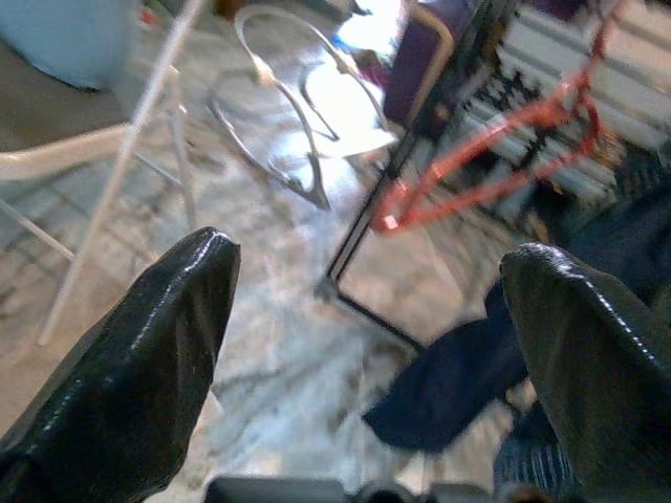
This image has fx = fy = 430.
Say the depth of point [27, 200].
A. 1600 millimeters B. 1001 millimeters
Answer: B
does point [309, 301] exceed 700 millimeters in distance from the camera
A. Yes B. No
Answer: A
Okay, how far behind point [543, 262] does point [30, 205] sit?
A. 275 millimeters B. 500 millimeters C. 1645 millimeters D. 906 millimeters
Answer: D
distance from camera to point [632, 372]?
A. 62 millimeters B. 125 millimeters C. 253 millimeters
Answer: A
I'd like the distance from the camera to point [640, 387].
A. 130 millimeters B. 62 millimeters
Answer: B
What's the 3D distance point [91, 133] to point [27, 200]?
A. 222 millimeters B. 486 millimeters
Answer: B
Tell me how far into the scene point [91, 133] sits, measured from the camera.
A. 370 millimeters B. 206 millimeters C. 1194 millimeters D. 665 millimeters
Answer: D
